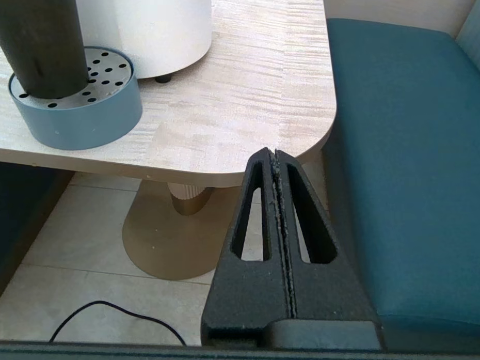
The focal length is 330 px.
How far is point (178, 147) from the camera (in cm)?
34.1
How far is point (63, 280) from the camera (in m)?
0.99
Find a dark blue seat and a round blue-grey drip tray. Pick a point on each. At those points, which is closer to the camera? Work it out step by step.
Dark blue seat: at (449, 196), depth: about 71.5 cm
Round blue-grey drip tray: at (78, 121), depth: about 31.0 cm
Comparison: 31.0 < 71.5
Closer: round blue-grey drip tray
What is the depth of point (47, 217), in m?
1.12
